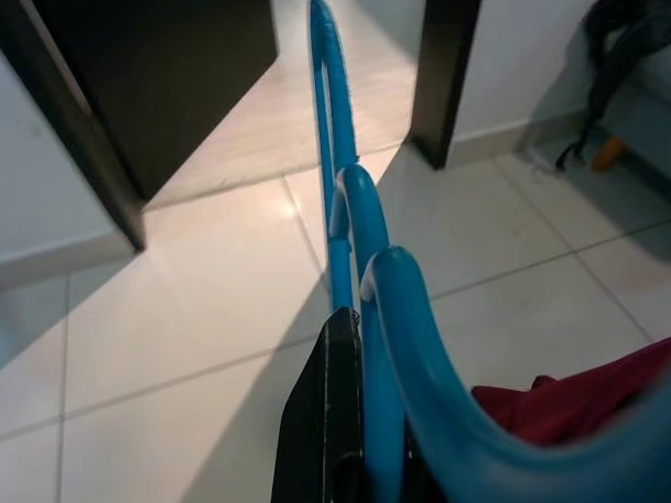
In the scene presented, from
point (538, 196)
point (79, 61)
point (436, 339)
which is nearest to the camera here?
point (436, 339)

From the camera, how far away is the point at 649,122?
95.0 cm

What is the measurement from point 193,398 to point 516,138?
102.6cm

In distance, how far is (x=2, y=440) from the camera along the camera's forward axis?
0.838 metres

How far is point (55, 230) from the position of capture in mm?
967

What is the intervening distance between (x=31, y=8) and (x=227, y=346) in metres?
0.677

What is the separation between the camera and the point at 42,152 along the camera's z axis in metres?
0.833

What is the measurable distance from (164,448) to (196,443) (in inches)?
2.28

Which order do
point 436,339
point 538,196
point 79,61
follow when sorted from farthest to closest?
point 538,196 > point 79,61 > point 436,339

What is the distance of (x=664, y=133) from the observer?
0.928 m

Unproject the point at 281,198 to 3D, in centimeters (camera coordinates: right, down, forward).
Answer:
(-13.8, -13.5, 115.6)

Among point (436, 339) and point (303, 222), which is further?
point (303, 222)

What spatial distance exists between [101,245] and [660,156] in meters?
1.249

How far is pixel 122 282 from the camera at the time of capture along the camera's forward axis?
1020mm

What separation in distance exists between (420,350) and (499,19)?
1030 millimetres

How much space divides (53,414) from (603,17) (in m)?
1.388

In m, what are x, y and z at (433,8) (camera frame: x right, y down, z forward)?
(0.220, -0.545, 1.002)

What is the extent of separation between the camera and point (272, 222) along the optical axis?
3.642ft

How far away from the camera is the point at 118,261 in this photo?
1056mm

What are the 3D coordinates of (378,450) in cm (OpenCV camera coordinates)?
(0.6, 2.9, 6.5)

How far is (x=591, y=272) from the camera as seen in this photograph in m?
1.000

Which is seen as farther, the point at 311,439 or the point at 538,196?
the point at 538,196

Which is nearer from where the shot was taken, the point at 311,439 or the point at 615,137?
the point at 311,439
